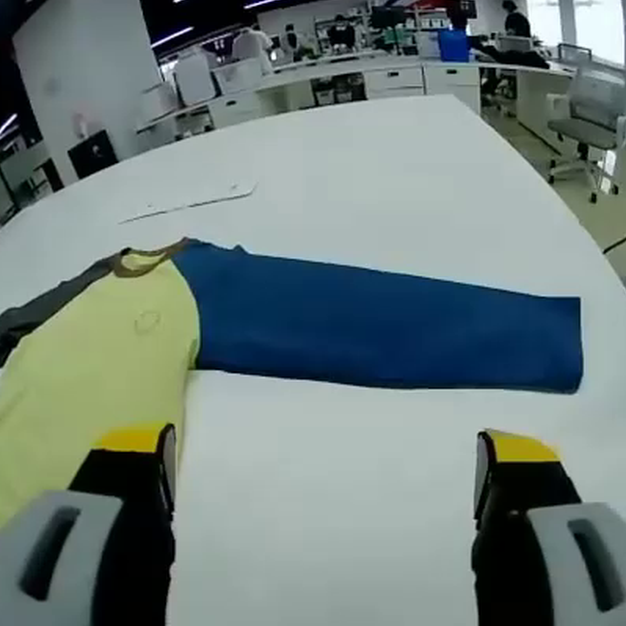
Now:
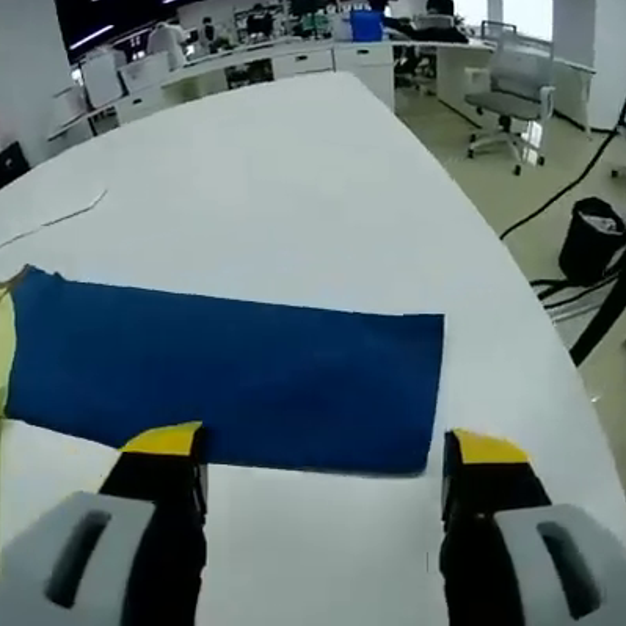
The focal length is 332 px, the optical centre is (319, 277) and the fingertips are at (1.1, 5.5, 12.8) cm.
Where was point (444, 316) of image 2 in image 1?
[580, 299]
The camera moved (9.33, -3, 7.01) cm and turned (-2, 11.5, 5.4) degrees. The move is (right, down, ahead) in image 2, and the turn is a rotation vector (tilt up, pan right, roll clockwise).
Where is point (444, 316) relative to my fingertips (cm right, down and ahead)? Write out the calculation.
Same point in image 1: (580, 299)
Lens distortion: large, but it mostly cancels out here
Corrected for the turn = (580, 299) rotated by (2, -11.5, -5.4) degrees = (486, 267)
Parallax in y = 267 - 316 = -49 px
Pixels from centre = 267 - 277 = -10 px
Depth = (focal length * move down - pixels from centre * move ahead) / parallax = (332 * (-3) - (-10) * 7.01) / (-49) = (-996 - (-70.1)) / (-49) = -925.9 / (-49) = 18.9 cm
Right of the camera ≈ 7.5 cm
Down from the camera ≈ 2.3 cm
From the fingertips = (right, down, depth) - fingertips = (7.5, 2.3, 18.9) - (1.1, 5.5, 12.8) = (6.4, -3.2, 6.1) cm
Between the fingers? no
